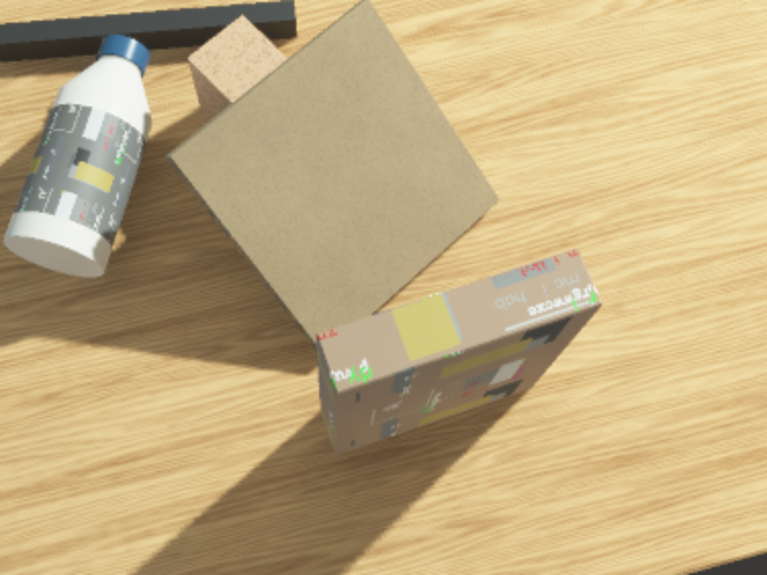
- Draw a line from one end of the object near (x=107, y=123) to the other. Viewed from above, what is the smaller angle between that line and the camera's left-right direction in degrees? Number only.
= 77
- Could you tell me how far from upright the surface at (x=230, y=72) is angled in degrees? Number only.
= 90
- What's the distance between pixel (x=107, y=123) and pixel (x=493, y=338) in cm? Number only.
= 27.4
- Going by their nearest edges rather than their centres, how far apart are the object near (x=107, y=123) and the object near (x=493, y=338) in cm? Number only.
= 14.6
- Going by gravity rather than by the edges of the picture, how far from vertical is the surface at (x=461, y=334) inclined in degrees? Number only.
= 90
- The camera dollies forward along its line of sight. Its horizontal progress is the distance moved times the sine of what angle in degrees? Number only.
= 19
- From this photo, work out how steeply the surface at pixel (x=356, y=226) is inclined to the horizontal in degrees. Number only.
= 33
